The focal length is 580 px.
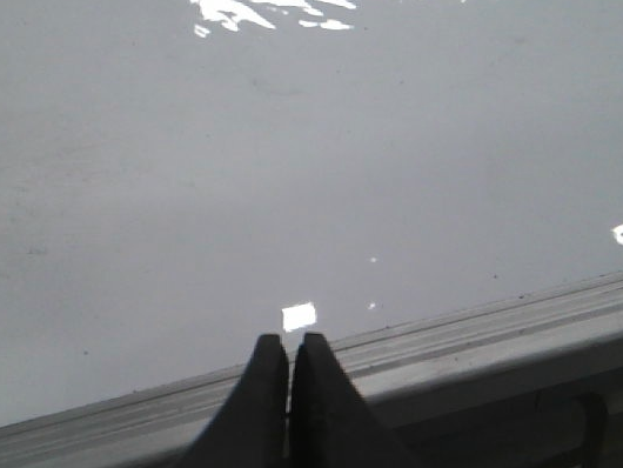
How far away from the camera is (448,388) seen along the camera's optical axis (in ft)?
0.62

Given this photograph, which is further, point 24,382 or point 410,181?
point 410,181

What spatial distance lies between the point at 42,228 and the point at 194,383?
7.2 centimetres

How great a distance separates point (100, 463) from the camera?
0.16 metres

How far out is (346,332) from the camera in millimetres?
189

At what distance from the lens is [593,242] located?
213mm

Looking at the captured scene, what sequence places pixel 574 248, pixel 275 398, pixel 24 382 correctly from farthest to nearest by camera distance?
pixel 574 248, pixel 24 382, pixel 275 398

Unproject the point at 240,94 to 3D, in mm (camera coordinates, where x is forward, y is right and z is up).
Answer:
(212, -26, 52)

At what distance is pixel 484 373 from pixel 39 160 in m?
0.16

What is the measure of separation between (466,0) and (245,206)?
118 mm

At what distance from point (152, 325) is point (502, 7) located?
0.574 feet

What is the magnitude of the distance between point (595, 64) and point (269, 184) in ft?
0.44

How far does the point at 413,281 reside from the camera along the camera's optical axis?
0.20 m

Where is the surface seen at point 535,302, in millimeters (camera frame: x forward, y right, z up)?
(202, 76, -23)

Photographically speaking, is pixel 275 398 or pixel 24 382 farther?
pixel 24 382

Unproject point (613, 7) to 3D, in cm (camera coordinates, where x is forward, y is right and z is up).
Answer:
(22.7, 11.6, 8.8)

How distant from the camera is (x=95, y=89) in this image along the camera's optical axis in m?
0.20

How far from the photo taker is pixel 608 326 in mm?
200

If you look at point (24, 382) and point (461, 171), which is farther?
point (461, 171)

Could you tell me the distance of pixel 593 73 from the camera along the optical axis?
225mm

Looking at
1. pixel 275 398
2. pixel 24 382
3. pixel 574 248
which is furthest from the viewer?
pixel 574 248

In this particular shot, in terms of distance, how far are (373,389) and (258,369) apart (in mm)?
96

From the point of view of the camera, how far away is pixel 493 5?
0.23 meters
